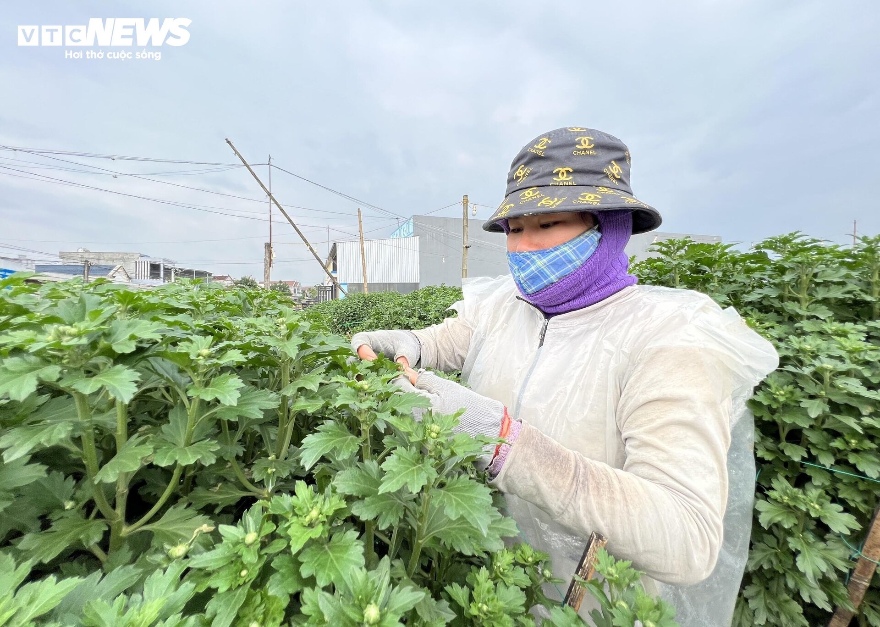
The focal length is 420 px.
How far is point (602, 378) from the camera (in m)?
0.66
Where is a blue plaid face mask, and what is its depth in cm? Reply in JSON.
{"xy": [552, 262], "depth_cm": 72.6}
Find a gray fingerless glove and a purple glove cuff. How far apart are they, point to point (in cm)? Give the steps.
Gray fingerless glove: pixel (456, 401), depth ≈ 57.0 cm
Purple glove cuff: pixel (505, 448), depth ≈ 52.5 cm
Difference across the image ≈ 7.8 cm
Depth difference = 57.0 − 52.5 = 4.5 cm
Straight-line distance = √(difference across the image² + depth difference²) = √(7.8² + 4.5²) = 9.0 cm
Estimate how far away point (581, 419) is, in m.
0.65
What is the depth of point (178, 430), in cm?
43.6
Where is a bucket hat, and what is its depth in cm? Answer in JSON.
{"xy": [571, 179], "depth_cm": 71.1}
